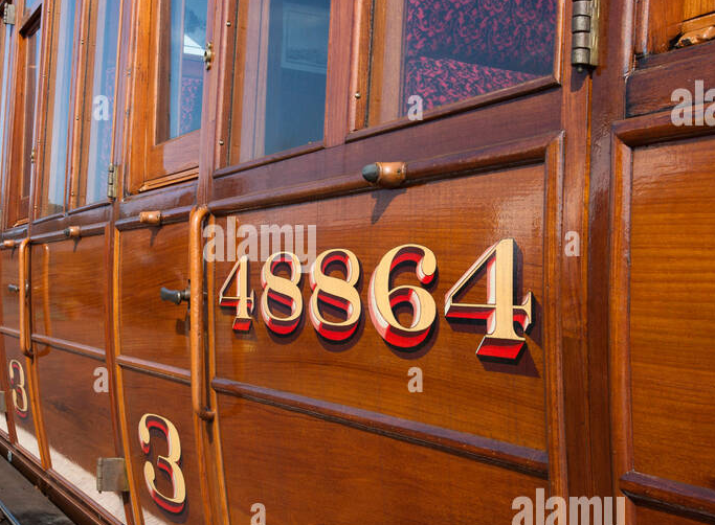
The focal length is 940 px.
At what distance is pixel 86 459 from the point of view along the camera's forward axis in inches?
136

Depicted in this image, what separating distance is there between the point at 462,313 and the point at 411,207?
0.79ft

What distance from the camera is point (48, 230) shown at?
3951 mm

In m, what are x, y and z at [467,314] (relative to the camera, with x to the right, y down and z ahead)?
(0.17, 0.08, 1.51)

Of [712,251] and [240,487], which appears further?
[240,487]

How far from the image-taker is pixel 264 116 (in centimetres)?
234

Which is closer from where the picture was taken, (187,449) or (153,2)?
(187,449)

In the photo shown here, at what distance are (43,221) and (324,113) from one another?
2378 mm

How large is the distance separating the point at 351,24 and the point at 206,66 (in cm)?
73

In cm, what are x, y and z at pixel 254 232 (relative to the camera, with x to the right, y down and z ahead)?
(-24, -7, 221)

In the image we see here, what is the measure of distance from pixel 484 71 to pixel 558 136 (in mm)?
548

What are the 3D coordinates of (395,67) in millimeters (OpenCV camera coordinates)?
(73, -391, 1910)

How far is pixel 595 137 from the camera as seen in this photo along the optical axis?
1334mm

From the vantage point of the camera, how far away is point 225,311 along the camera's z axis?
232 centimetres

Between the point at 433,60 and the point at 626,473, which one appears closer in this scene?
the point at 626,473

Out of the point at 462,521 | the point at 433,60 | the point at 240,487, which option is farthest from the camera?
the point at 240,487

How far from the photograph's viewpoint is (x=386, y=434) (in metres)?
1.72

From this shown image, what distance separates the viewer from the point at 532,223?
4.65 ft

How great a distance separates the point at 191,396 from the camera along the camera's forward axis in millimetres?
2493

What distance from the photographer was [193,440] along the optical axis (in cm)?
254

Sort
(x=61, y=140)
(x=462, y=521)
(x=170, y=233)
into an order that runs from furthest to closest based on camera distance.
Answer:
(x=61, y=140) → (x=170, y=233) → (x=462, y=521)

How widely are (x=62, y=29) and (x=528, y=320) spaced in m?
3.33

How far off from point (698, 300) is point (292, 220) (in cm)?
104
